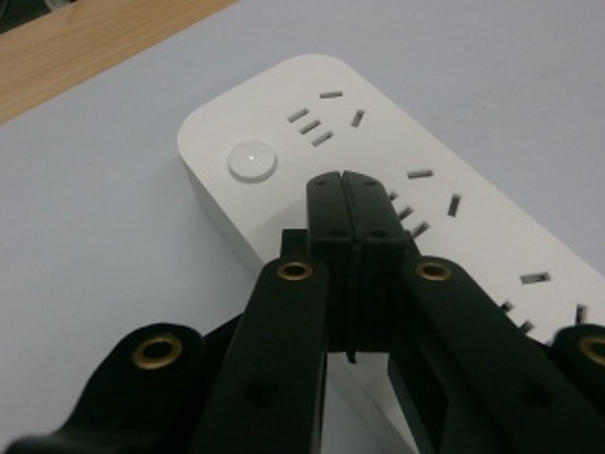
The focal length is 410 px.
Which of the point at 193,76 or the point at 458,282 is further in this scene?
the point at 193,76

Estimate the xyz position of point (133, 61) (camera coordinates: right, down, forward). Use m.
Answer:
(-0.080, -0.079, 0.196)

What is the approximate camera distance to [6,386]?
0.129 m

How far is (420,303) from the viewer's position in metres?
0.067

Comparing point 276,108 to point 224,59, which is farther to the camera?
point 224,59

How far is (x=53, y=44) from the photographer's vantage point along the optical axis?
0.235 m

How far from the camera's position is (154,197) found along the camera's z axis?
0.523 feet

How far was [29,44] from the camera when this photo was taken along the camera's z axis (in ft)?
0.773

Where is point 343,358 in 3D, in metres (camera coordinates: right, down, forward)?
(0.009, 0.028, 0.088)

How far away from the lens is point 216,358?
0.068 meters

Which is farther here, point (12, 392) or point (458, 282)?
point (12, 392)

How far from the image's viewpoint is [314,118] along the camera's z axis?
13.6 centimetres

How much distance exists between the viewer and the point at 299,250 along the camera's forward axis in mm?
88

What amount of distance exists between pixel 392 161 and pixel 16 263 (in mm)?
137

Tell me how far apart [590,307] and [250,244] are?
0.297 feet

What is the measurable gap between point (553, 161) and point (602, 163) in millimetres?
19

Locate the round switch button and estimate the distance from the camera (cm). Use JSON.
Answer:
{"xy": [252, 161], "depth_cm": 12.7}

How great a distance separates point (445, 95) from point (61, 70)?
200mm
